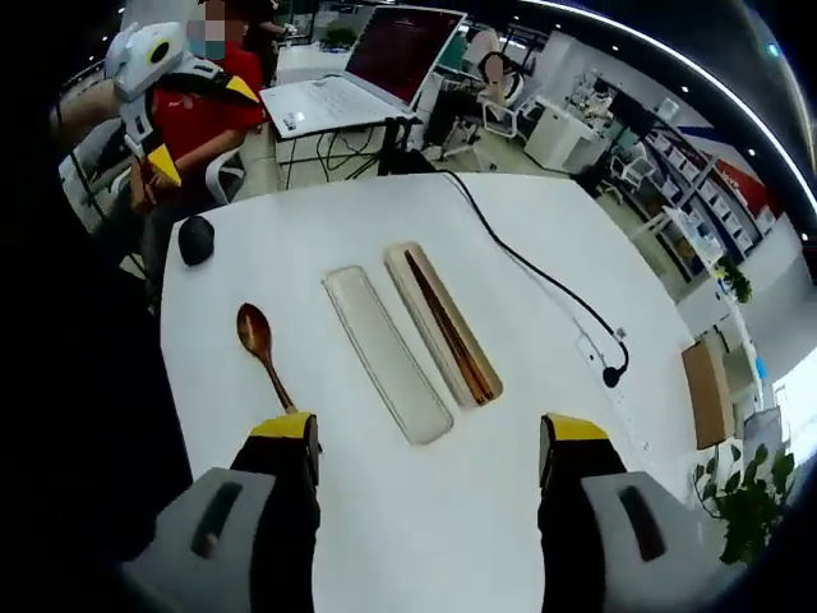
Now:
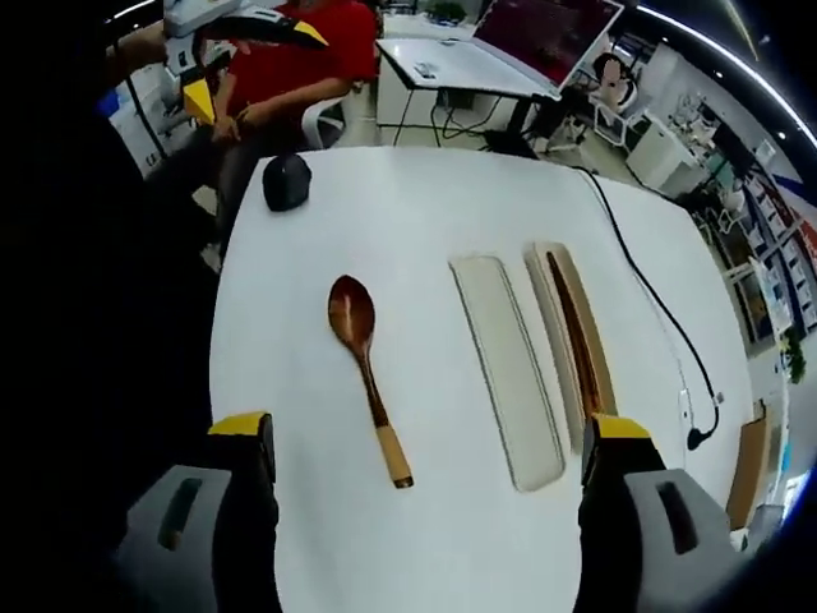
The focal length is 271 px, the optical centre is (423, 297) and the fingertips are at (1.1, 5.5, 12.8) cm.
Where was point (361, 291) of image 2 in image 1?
[258, 313]
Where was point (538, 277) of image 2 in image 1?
[395, 274]
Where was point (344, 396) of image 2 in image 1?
[259, 392]
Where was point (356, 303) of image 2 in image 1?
[256, 322]
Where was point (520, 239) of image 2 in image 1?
[379, 246]
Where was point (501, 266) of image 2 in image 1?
[362, 272]
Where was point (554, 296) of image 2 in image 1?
[412, 286]
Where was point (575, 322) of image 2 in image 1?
[436, 303]
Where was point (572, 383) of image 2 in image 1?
[443, 354]
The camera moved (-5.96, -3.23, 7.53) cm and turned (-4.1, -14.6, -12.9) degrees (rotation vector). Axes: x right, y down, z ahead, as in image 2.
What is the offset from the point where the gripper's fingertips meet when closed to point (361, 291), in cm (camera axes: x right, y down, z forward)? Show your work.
Same point in image 1: (258, 313)
Lens distortion: too large to triangulate
Depth by eye ≈ 23.0 cm
Right of the camera = (x − centre x) × depth ÷ focal length = (361 − 423) × 23.0 ÷ 271 = -5.3 cm
Down from the camera = (y − centre y) × depth ÷ focal length = (291 − 297) × 23.0 ÷ 271 = -0.5 cm
Offset = (right, down, depth) − fingertips = (-5.3, -0.5, 23.0) − (1.1, 5.5, 12.8) = (-6.4, -6.0, 10.2) cm
If I closed now, would that point be between the fingertips? no
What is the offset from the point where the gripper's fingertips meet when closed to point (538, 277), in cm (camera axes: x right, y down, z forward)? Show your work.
Same point in image 1: (395, 274)
Lens distortion: too large to triangulate
Depth by eye ≈ 27.1 cm
Right of the camera ≈ 12.3 cm
Down from the camera ≈ -2.2 cm
Offset = (right, down, depth) − fingertips = (12.3, -2.2, 27.1) − (1.1, 5.5, 12.8) = (11.2, -7.7, 14.3) cm
If I closed now, would that point be between the fingertips? no
